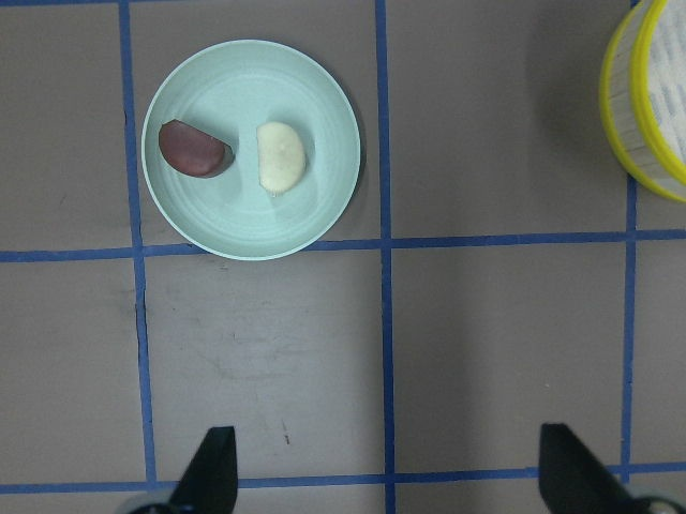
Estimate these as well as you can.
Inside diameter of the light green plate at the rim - 0.191 m
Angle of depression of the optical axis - 86°
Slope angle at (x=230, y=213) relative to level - 3°
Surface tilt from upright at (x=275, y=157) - 86°
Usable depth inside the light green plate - 0.022 m
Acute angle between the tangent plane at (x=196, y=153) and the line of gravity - 88°
